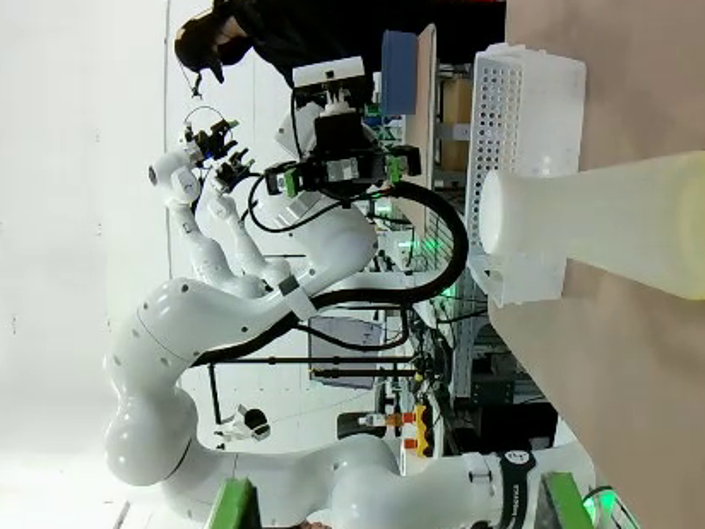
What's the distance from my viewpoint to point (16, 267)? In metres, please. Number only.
4.24
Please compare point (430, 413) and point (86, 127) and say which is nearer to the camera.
point (430, 413)
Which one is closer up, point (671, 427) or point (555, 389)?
point (671, 427)
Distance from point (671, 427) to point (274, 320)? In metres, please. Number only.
0.53
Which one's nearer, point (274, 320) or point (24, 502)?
point (274, 320)
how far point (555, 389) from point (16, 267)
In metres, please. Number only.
4.52
